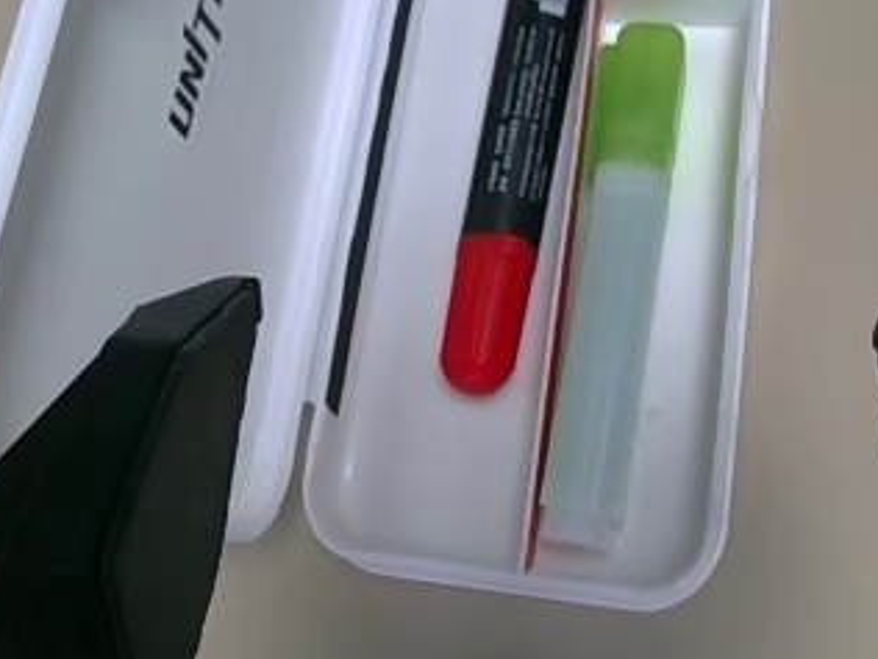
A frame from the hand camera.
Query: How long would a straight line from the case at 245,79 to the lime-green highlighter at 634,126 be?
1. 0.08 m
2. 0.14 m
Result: 1
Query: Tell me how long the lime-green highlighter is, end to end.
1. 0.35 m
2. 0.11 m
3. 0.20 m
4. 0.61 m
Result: 2
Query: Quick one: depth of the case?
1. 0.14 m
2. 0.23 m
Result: 2
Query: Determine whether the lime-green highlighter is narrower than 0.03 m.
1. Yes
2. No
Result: 1
